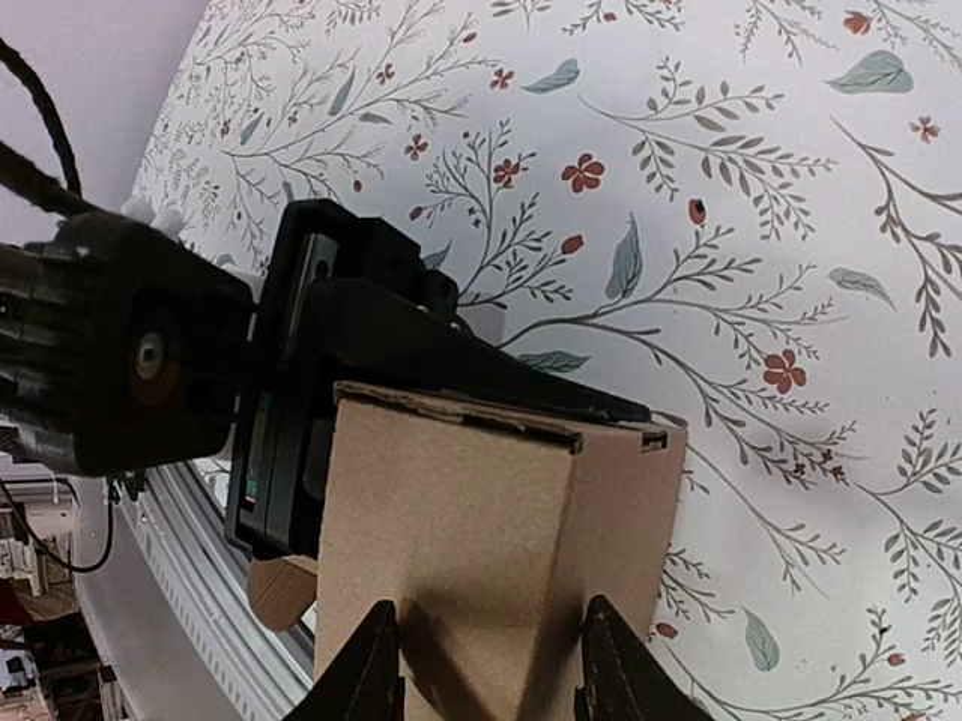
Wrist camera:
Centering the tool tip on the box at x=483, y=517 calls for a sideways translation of 0.1 centimeters left.
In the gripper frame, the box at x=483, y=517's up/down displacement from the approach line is 2.7 centimeters up.
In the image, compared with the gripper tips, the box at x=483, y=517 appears higher.
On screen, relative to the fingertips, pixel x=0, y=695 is lower.
